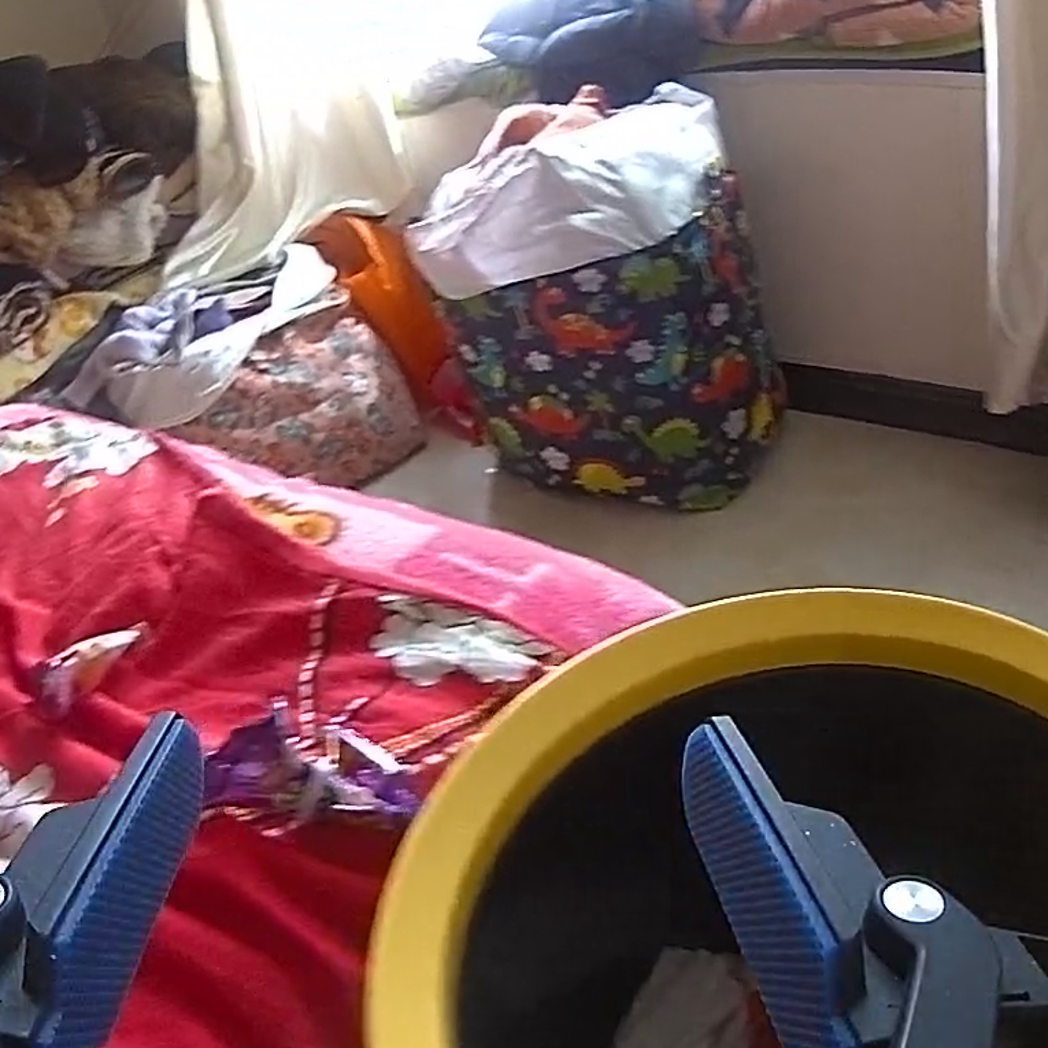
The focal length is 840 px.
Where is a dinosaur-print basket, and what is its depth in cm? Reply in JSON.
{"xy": [628, 374], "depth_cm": 119.9}
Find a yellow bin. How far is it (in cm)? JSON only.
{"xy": [993, 765], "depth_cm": 25.2}
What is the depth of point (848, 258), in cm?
127.4
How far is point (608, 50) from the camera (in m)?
1.295
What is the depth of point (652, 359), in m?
1.179
